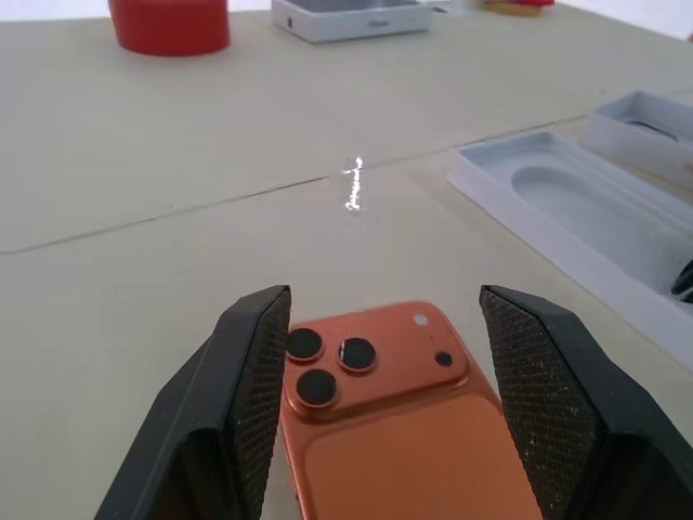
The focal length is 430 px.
depth of point 292,470 (m) = 0.127
depth of point 537,259 (m) = 0.230
point 309,399 distance from lens (m) = 0.140
nearer the camera, point 642,150 or point 419,366 = point 419,366
point 105,268 depth value (m) = 0.197
point 225,48 distance from viewpoint (m) = 0.454
